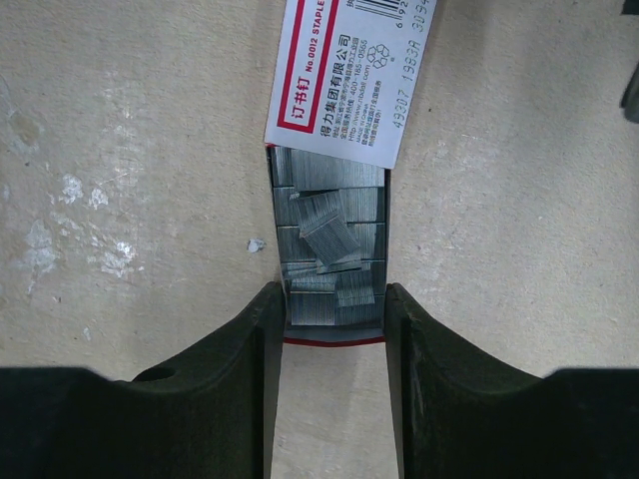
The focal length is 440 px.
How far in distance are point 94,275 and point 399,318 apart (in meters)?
0.10

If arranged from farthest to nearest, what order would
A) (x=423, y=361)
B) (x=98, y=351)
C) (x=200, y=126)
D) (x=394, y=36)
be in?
(x=98, y=351), (x=200, y=126), (x=394, y=36), (x=423, y=361)

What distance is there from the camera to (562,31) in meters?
0.13

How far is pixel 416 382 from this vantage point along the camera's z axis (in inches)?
3.24

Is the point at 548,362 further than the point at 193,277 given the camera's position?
Yes

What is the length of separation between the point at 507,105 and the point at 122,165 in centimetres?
12.4

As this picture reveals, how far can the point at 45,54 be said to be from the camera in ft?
0.41

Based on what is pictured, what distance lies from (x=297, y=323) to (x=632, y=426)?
0.12 metres

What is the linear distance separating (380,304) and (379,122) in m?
0.06

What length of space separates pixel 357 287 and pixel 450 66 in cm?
7.5

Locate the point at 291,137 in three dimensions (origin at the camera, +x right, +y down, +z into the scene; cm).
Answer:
(-0.8, -2.8, 12.1)

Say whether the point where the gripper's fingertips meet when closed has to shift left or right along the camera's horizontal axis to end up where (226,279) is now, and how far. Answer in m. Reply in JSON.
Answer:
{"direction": "left", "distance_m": 0.037}

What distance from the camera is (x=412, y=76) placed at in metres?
0.12

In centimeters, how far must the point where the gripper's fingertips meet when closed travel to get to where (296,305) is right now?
1.6

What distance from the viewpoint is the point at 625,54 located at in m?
0.14

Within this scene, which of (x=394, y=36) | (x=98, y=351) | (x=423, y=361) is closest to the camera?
(x=423, y=361)

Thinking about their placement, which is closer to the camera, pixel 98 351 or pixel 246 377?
pixel 246 377

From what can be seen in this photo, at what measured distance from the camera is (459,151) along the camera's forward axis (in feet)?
0.47

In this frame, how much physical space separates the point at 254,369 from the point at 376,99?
0.250ft

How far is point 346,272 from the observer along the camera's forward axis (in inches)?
5.38

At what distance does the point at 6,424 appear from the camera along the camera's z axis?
0.107 ft

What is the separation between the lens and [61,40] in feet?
0.41

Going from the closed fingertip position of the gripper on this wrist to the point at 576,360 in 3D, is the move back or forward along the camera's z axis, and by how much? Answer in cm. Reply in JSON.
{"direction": "forward", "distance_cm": 2.5}

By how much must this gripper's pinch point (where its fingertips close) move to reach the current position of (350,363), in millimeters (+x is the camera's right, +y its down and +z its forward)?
(7, 30, 17)

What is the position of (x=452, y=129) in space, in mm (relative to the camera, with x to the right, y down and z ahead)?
(44, -36, 140)

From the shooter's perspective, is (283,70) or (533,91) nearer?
(283,70)

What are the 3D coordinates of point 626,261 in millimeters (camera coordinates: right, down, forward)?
(119, 9, 161)
